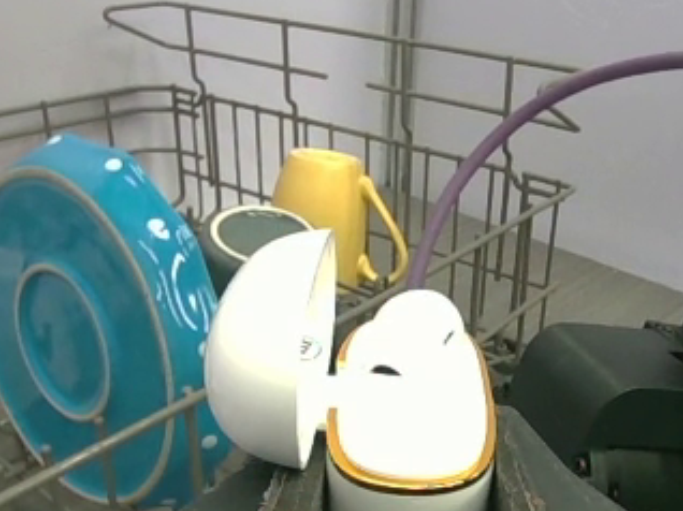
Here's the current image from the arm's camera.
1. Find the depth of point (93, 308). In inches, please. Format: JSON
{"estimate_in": 15.2}
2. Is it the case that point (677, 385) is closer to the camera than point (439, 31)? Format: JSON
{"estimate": true}
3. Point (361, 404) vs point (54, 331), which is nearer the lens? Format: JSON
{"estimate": "point (361, 404)"}
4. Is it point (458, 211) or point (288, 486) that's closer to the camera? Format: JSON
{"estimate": "point (288, 486)"}
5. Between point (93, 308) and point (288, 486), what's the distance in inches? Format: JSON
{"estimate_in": 11.9}
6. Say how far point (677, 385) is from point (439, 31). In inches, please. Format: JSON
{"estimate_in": 33.0}
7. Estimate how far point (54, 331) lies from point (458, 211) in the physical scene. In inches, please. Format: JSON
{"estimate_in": 25.7}
